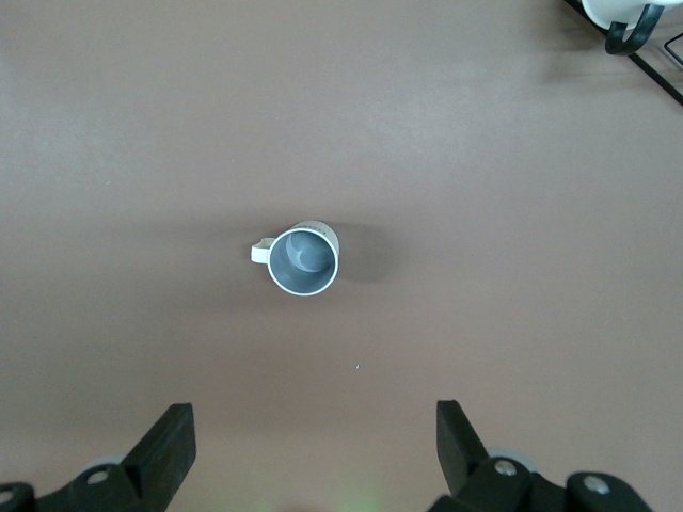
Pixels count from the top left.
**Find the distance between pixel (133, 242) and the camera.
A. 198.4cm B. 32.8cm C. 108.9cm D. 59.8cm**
D

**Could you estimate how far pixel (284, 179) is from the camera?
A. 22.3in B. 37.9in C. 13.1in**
A

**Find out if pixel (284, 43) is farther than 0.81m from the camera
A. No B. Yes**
A

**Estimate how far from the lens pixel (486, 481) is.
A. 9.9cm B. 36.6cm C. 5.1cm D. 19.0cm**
A

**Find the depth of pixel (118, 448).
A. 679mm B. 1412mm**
A

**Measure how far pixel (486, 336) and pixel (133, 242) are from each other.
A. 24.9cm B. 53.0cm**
B

